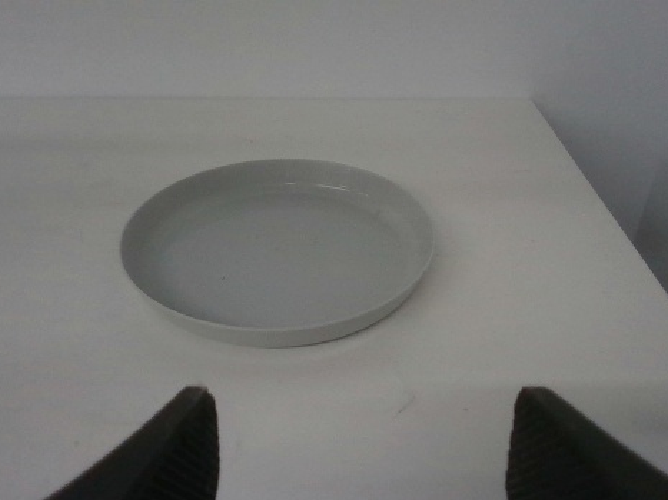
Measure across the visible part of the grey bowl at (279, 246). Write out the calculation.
Physical size ≈ 18.3 cm
Edges: (120, 252), (434, 252)
Size in pixels = 434 - 120 = 314 px
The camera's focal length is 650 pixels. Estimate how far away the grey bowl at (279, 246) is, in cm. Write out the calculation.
Distance from the camera = focal length · physical size / size in pixels = 650 · 18.3 / 314 = 37.9 cm
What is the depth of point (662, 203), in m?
0.659
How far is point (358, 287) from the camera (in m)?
0.380
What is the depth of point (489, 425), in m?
0.299
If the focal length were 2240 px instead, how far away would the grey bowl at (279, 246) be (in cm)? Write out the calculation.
Distance from the camera = focal length · physical size / size in pixels = 2240 · 18.3 / 314 = 130.5 cm
